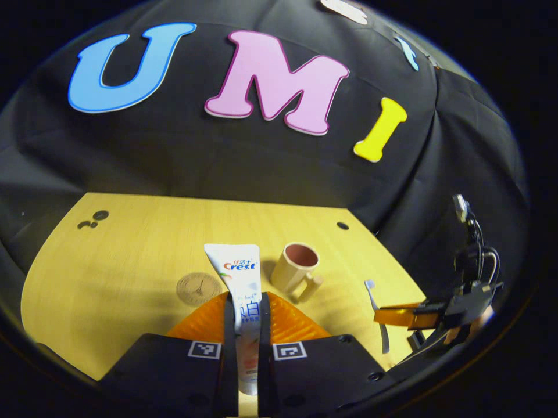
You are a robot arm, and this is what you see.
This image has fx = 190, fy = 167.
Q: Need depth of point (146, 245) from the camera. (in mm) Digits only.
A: 344
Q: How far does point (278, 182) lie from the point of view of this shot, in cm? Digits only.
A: 60.0
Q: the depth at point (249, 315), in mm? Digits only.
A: 101
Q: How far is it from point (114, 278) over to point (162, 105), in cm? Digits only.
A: 45.0
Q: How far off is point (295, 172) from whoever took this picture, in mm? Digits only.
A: 593
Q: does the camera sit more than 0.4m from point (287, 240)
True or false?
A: True
